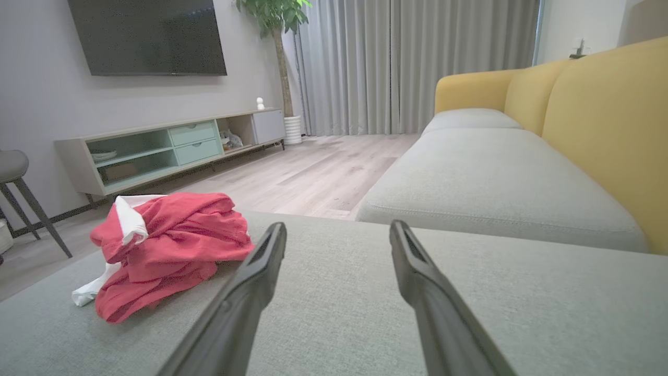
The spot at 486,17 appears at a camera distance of 2687 mm.
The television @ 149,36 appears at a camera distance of 1895 mm.
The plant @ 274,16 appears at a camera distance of 2872 mm.
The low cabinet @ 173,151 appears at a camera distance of 1938 mm.
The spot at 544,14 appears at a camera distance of 2295 mm.
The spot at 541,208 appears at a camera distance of 486 mm.
